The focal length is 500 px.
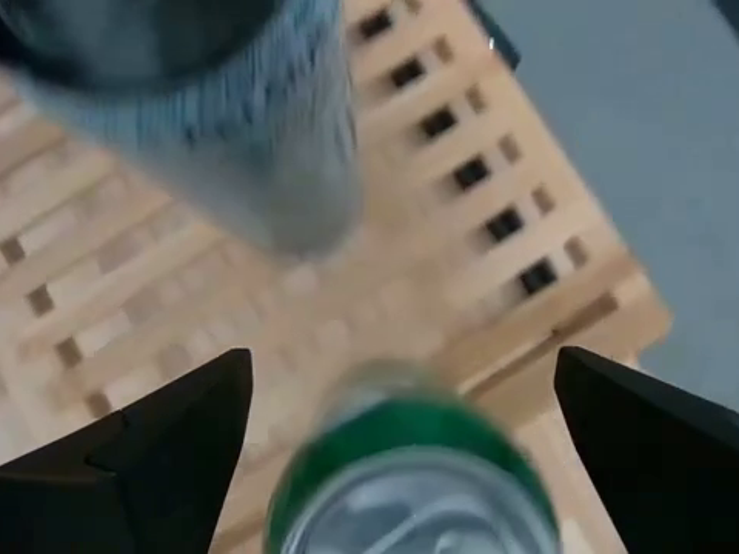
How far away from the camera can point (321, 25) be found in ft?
0.260

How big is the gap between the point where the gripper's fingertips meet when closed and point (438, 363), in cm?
11.2

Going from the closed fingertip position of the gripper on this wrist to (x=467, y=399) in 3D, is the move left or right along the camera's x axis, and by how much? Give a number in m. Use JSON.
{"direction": "right", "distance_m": 0.033}

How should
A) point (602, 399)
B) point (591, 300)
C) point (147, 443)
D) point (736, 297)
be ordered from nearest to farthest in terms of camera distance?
1. point (147, 443)
2. point (602, 399)
3. point (591, 300)
4. point (736, 297)

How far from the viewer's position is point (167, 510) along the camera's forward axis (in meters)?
0.070

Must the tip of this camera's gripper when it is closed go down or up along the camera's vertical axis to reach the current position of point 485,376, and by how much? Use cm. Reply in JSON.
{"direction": "down", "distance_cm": 2.3}

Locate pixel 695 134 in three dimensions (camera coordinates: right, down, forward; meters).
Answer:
(0.767, -0.335, 1.183)

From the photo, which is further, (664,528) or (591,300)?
(591,300)

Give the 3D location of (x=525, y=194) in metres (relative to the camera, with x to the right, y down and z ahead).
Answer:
(0.068, -0.036, 0.221)

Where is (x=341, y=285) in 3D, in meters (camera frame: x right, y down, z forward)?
(-0.013, 0.004, 0.220)

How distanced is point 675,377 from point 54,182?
1285mm

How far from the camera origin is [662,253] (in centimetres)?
116.7

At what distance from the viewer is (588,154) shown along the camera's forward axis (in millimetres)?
1182

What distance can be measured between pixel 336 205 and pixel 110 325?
13.0 centimetres

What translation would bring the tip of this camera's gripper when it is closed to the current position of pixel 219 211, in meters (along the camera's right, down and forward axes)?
(-0.045, -0.035, 0.012)

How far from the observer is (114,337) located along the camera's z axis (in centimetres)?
21.9

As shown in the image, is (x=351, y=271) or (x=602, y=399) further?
(x=351, y=271)

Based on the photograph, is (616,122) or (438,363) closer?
(438,363)

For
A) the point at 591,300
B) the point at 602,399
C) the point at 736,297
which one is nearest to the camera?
the point at 602,399

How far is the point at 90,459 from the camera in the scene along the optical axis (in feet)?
0.196

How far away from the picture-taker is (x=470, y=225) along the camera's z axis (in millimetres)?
220

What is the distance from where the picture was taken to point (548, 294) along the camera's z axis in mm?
216

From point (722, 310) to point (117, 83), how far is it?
4.550 feet

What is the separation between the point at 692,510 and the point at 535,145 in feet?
0.585

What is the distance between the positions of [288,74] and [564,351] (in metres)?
0.076

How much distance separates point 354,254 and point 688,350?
1206mm

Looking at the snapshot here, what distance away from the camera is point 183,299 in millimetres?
219
